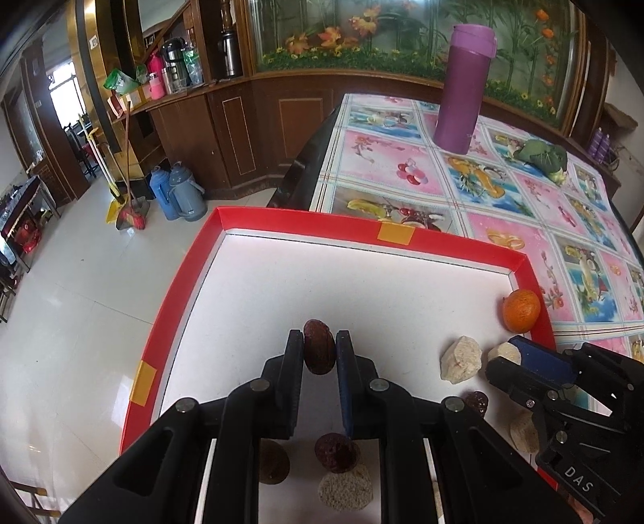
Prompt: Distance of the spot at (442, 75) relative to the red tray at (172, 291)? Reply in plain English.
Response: It's about 1380 millimetres.

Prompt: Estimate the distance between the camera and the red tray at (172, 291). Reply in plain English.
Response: I'd estimate 133 millimetres.

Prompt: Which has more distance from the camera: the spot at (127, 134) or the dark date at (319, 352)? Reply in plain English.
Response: The spot at (127, 134) is deeper.

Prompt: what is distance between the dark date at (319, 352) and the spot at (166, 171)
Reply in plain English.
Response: It's about 1567 millimetres.

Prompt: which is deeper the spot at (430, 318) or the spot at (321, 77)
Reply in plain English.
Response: Farther: the spot at (321, 77)

